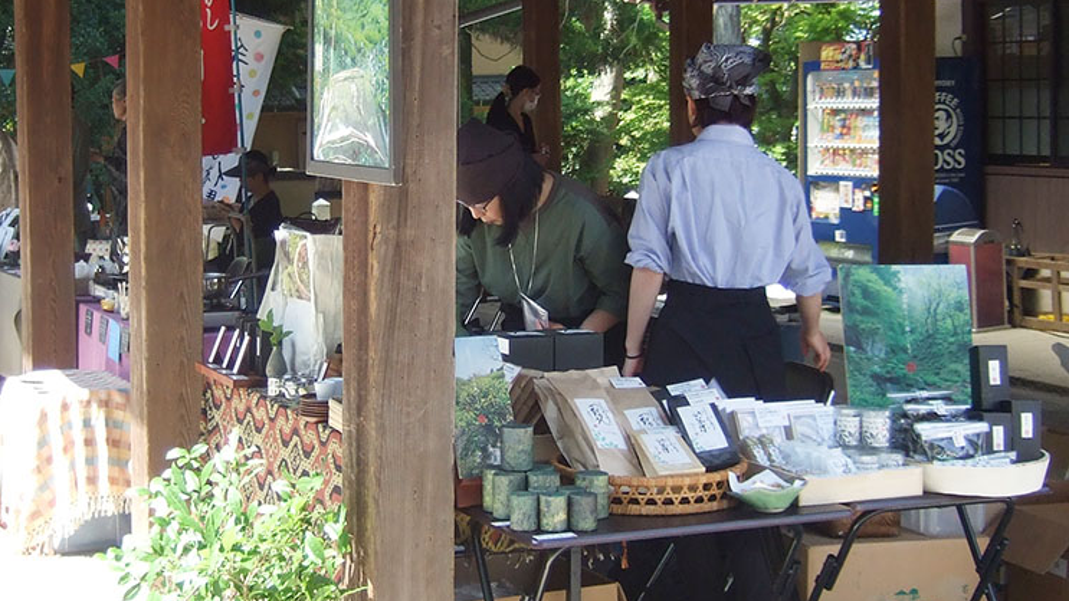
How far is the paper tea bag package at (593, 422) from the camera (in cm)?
405.9
